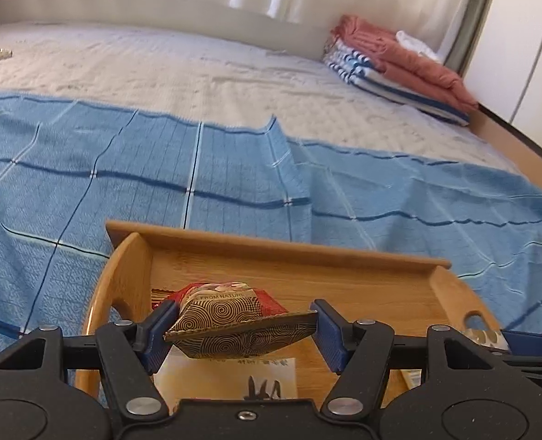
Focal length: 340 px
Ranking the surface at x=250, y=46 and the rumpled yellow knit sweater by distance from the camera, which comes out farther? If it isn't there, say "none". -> none
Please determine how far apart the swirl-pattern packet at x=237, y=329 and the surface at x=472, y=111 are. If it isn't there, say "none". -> 150.2 centimetres
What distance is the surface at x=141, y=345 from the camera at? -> 9.2 centimetres
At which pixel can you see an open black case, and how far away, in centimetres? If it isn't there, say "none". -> none
